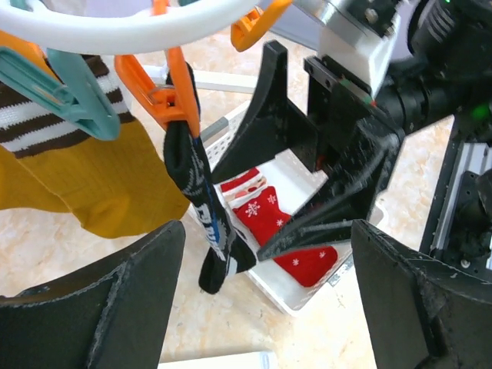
the orange clip @ (167, 94) L/R of the jaws	Left.
the orange clip @ (167, 94) offset from the gripper tips along pointing direction	4.2 centimeters.
